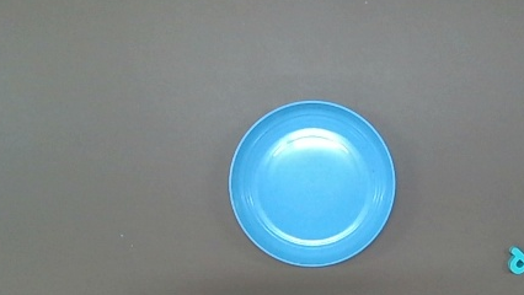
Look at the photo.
In reality, the blue plate at (313, 166) is 20 cm wide.
From the lens, the blue plate at (313, 166) is about 58 cm away.
